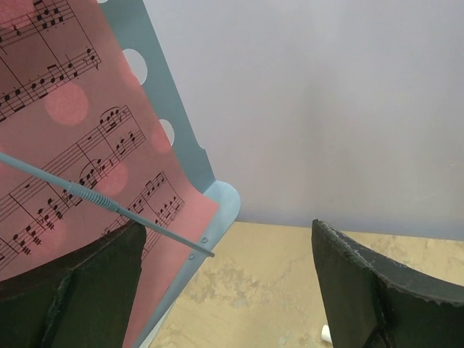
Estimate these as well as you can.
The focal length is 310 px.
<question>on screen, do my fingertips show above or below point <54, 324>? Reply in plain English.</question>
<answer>In the picture, the fingertips are above point <54, 324>.</answer>
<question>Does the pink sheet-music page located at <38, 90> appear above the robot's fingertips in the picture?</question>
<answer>Yes.</answer>
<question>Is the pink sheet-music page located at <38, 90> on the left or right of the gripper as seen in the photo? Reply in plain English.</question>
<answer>The lateral correction needed for the pink sheet-music page located at <38, 90> is to the left.</answer>
